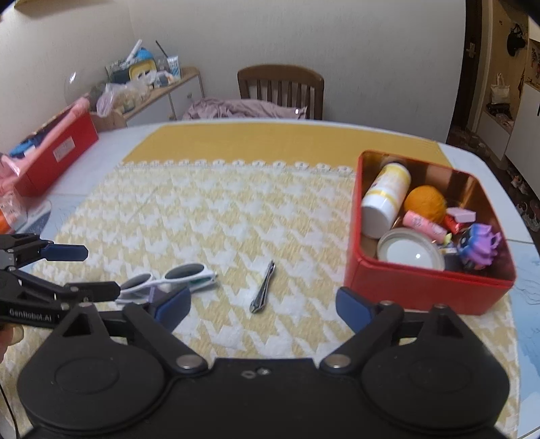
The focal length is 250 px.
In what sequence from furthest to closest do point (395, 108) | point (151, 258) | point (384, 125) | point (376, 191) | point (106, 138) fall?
point (384, 125) → point (395, 108) → point (106, 138) → point (151, 258) → point (376, 191)

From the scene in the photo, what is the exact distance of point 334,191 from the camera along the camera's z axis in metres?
0.344

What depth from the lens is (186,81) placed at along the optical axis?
0.966 metres

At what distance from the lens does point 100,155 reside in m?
0.543

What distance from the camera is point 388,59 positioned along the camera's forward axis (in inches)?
32.59

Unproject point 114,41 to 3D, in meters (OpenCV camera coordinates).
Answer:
(-0.710, -0.894, 0.774)

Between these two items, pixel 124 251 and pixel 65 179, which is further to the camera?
pixel 65 179

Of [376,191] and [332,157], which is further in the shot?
[332,157]

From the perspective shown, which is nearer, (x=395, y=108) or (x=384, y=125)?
(x=395, y=108)

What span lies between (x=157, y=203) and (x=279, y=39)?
0.989 metres

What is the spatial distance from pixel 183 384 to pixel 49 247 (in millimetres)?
257

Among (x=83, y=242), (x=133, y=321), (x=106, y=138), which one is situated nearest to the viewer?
(x=133, y=321)

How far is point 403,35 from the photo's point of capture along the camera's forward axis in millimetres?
717

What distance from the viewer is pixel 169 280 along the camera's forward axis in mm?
243

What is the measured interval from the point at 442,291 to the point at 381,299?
6.1 centimetres

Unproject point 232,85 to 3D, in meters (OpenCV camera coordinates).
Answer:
(-0.160, -0.718, 1.095)

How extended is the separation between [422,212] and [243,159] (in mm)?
298

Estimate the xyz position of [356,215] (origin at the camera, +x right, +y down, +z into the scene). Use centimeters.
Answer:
(8.6, -1.4, 22.6)

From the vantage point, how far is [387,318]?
7.7 cm

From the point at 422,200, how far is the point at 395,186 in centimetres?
3.7

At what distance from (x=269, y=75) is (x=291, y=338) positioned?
109.9cm

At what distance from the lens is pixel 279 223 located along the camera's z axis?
1.019 feet

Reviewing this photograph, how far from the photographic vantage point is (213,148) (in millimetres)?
461
